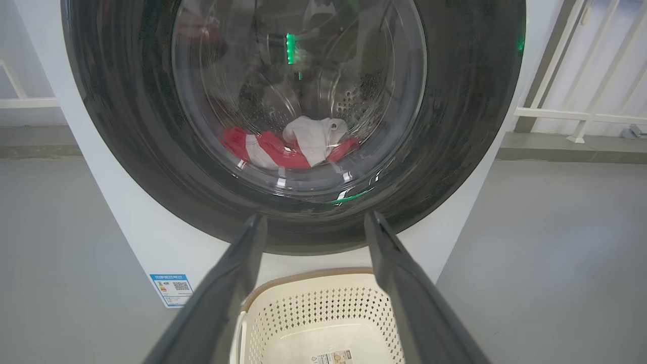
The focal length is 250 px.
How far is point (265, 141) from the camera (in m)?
0.397
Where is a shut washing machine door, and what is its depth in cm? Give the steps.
Pixel: (126, 152)
Edges: (96, 127), (499, 127)
Span in the image = 499 − 96 = 403 px
True span ≈ 45.5 cm
Depth = focal length × true span ÷ span in the image = 250 × 45.5 ÷ 403 = 28.2 cm
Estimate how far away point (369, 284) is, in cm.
46.6
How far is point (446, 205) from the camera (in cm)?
39.7
